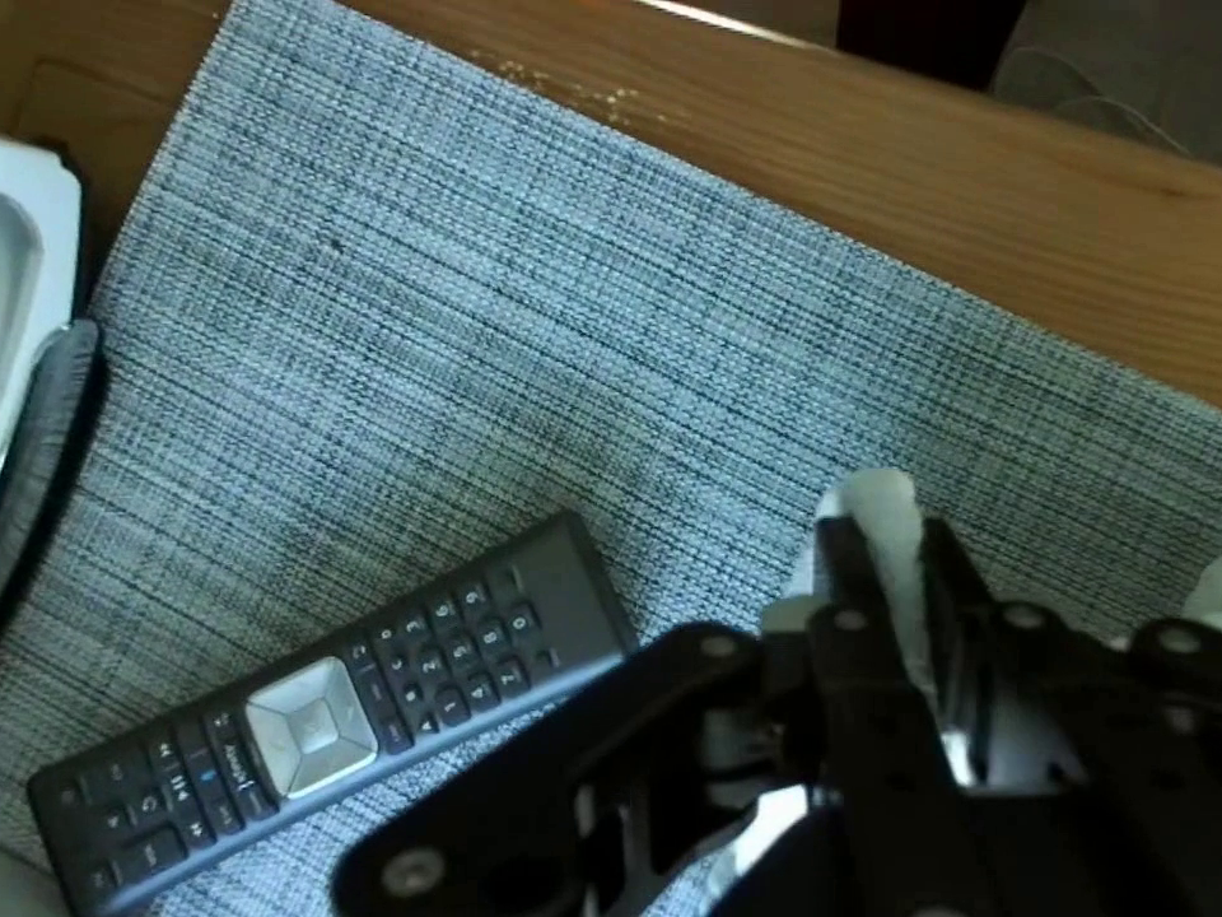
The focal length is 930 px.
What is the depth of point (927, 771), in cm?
9.0
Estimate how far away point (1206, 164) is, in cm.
29.6
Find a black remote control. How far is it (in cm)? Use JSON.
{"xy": [504, 634], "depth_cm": 27.8}
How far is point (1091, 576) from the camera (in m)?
0.292
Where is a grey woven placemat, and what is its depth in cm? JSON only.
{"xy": [465, 320], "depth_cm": 31.5}
